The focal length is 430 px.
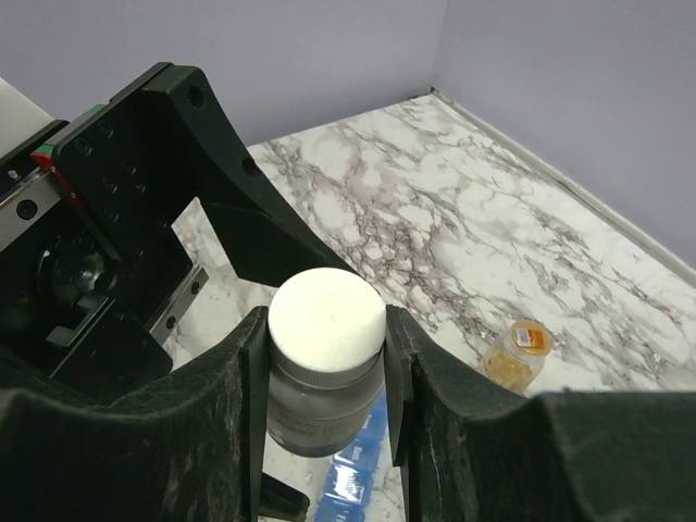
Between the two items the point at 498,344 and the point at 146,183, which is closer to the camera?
the point at 146,183

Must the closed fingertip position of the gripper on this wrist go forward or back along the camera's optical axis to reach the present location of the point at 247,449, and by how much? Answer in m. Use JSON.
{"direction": "back", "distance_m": 0.058}

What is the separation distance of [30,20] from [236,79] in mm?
258

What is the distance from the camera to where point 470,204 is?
64.1 centimetres

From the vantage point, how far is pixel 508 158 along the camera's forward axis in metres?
0.73

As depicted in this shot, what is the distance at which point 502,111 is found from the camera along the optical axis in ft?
2.54

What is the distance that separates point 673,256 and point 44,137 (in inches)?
28.80

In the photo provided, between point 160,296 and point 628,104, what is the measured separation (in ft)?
2.17

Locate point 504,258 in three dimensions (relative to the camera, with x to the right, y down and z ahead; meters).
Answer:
(0.207, -0.006, 0.576)

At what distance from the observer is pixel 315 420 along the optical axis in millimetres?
139

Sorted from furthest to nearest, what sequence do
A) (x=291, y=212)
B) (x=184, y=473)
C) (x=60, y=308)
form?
(x=291, y=212) > (x=60, y=308) > (x=184, y=473)

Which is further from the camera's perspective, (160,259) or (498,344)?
(498,344)

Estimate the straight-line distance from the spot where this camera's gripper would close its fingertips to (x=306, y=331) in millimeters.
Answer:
18

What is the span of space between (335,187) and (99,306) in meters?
0.52

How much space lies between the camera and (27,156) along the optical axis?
0.13 meters

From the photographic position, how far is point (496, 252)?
582 mm

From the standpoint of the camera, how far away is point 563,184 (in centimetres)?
69.8

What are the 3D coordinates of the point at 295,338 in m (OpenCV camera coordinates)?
(-0.017, 0.023, 0.130)

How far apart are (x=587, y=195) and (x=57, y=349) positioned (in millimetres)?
734

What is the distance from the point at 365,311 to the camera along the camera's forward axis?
0.14 metres

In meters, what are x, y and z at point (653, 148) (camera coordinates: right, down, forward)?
(0.418, -0.158, 0.583)

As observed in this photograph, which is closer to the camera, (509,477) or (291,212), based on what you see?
(509,477)

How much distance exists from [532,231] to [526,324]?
262mm

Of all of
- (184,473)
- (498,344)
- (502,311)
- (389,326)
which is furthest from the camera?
(502,311)

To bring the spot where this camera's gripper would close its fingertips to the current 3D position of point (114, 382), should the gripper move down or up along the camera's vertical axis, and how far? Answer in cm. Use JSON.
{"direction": "down", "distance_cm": 2.6}

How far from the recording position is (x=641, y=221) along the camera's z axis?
25.05 inches

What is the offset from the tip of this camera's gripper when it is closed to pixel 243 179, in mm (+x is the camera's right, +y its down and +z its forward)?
(-34, -50, 15)
